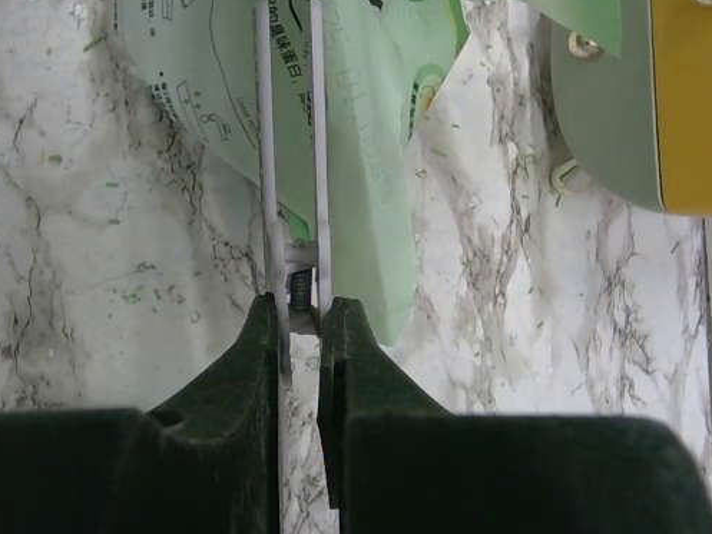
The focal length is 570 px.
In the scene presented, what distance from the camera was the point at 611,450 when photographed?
3.4 centimetres

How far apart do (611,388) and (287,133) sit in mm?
362

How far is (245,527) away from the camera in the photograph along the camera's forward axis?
70 mm

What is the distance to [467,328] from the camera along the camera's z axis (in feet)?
1.228

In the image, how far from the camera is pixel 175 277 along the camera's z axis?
0.290m

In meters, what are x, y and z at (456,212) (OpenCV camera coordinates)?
(0.066, -0.036, 0.372)

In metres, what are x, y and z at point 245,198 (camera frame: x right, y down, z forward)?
(-0.061, -0.038, 0.307)

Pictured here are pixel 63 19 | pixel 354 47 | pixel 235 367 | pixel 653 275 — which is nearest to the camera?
pixel 235 367

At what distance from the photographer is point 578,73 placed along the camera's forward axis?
1.201 feet

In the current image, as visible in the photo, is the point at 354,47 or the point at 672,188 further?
the point at 672,188

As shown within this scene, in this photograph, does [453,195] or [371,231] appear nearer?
[371,231]

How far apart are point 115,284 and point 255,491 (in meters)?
0.226

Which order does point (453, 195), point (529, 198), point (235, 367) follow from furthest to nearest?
point (529, 198), point (453, 195), point (235, 367)

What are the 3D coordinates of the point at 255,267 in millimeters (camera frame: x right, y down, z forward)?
(-55, 0, 309)

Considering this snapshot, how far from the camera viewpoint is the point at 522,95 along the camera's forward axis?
0.402 metres

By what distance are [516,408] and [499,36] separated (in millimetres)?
260

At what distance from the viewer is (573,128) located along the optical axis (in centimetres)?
37.3

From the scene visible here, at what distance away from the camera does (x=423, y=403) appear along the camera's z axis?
0.276 ft

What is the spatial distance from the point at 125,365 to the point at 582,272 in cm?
32.1

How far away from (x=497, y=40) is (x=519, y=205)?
11.7cm

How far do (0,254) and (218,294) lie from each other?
104mm

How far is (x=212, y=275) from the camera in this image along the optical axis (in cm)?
29.8

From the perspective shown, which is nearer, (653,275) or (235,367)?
(235,367)
